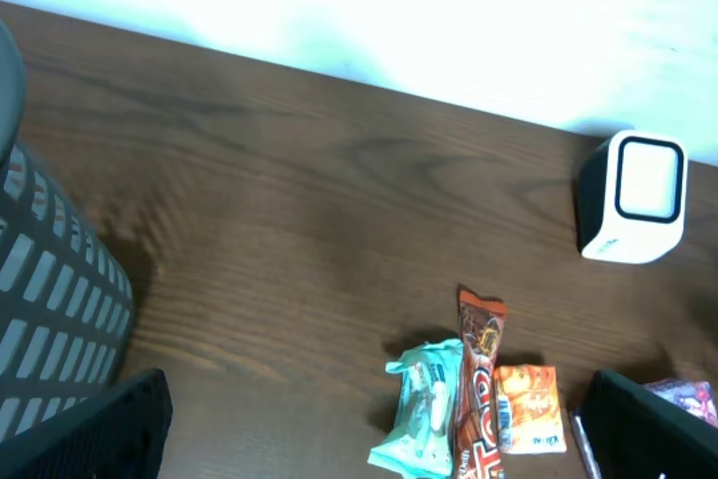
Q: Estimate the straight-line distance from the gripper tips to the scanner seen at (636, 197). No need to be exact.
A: Approximately 17 inches.
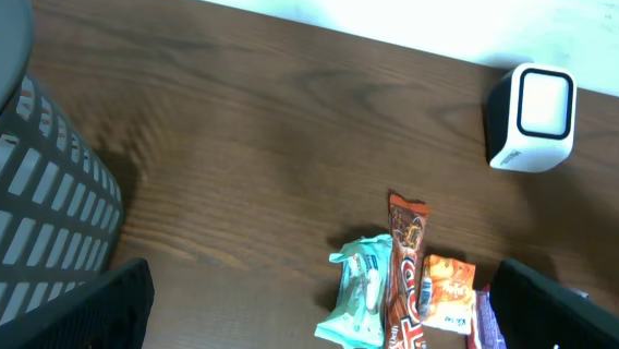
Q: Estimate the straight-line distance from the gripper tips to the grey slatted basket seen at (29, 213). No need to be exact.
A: Approximately 8 inches.
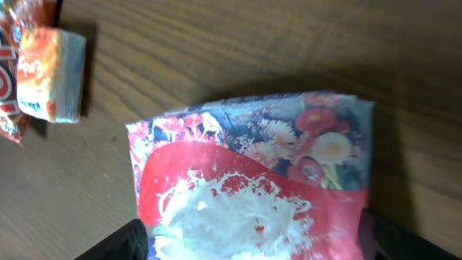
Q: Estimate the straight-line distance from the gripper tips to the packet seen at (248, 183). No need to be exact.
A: Approximately 1 inch.
